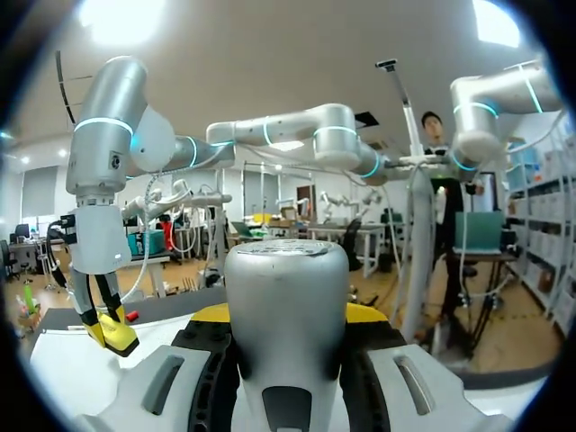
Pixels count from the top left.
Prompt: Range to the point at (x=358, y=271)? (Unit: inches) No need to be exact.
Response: 118 in.

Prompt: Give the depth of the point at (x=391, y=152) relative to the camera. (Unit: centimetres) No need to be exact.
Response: 417 cm.

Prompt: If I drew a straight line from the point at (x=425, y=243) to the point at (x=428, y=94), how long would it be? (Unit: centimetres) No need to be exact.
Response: 241 cm.

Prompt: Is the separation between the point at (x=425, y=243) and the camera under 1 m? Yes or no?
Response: Yes.

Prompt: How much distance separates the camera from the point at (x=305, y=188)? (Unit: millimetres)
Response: 5359 mm.

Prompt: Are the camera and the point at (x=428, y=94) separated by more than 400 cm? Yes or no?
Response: No.

